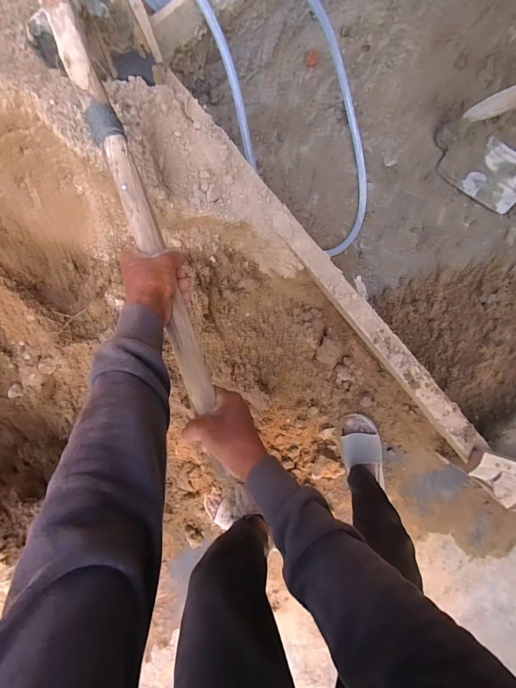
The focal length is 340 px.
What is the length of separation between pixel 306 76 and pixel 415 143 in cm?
35.8

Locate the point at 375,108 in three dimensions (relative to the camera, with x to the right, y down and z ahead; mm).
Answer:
(325, -652, 948)

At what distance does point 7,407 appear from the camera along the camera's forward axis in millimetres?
634

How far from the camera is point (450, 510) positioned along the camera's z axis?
954mm

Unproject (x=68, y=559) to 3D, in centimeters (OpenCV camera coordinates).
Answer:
(-11.1, 12.6, 20.0)

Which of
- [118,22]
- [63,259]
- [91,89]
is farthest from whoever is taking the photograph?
[63,259]

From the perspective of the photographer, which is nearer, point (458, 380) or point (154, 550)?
point (154, 550)

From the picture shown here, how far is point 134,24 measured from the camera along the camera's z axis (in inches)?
21.80

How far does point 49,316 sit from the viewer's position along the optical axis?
24.82 inches

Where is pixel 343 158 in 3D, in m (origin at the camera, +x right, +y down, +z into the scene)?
(0.238, -0.519, 0.955)

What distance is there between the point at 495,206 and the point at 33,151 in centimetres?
108.3

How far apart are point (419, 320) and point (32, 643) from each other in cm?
94.4

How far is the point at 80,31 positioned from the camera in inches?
18.18

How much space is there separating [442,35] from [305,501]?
4.082 ft

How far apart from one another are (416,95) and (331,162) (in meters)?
0.287

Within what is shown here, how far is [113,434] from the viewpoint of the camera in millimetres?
268

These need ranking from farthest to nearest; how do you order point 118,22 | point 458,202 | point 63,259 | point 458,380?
point 458,202, point 458,380, point 63,259, point 118,22

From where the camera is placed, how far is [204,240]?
2.362 feet

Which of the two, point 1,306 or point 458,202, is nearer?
point 1,306

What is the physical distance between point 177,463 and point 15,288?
514 millimetres

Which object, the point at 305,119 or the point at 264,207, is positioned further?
the point at 305,119

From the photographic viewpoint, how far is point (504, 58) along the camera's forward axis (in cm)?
93.7

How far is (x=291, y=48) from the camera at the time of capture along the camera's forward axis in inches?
37.02
